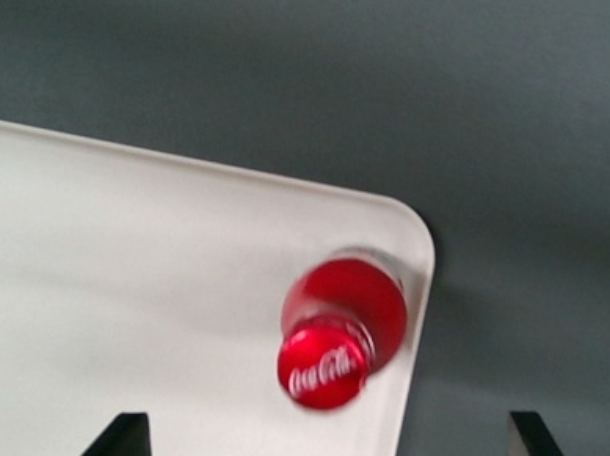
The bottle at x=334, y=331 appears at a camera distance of 8.0 inches.
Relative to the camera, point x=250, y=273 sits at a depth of 14.5 inches.
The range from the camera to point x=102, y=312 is 14.9 inches.
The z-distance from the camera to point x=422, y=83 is 14.0 inches.
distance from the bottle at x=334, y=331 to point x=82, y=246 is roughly 9.0 inches
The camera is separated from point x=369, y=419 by 14.2 inches.
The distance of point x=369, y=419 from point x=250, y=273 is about 4.4 inches.
